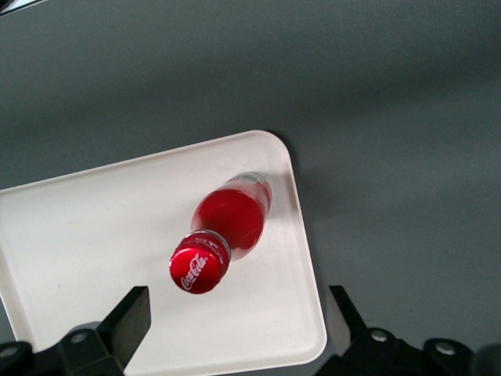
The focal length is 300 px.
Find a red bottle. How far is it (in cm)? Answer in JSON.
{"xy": [228, 219], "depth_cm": 19.1}
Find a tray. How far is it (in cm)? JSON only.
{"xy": [88, 235], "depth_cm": 34.3}
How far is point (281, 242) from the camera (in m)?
0.322
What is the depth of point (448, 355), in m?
0.084
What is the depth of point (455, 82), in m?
0.283
